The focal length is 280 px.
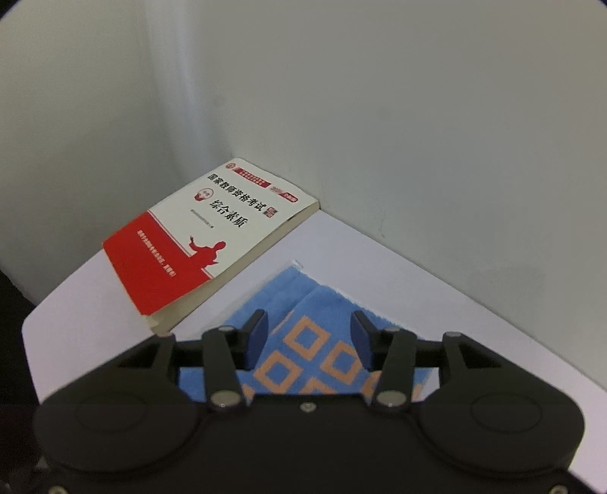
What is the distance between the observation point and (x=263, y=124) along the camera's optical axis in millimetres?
391

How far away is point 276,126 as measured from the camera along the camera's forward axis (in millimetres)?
375

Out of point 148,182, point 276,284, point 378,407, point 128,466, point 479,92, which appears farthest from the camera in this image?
point 148,182

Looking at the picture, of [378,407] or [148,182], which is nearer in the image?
[378,407]

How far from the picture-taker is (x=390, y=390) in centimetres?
6.0

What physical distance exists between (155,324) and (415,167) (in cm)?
32.8

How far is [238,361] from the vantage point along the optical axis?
94 mm

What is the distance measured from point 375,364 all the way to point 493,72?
0.805ft

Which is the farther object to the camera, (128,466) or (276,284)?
(276,284)

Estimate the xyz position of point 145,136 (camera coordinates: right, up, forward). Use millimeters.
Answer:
(-450, 333, 621)

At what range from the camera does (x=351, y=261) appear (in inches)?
13.74

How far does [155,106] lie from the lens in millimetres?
587

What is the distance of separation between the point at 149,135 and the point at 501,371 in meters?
0.838

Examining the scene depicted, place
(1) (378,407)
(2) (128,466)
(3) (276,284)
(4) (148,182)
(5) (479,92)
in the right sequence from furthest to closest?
(4) (148,182) > (3) (276,284) > (5) (479,92) > (1) (378,407) > (2) (128,466)

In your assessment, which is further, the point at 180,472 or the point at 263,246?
the point at 263,246

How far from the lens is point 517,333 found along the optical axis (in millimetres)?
268

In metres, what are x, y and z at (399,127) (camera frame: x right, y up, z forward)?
(0.094, 0.136, 0.259)

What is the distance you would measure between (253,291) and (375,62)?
0.923 feet

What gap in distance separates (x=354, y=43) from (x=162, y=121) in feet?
1.955

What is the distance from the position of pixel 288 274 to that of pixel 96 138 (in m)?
0.658

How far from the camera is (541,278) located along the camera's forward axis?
22.6cm

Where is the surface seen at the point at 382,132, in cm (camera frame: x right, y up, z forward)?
(7.9, 13.6, 27.6)

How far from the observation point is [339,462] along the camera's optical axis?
3.9 centimetres
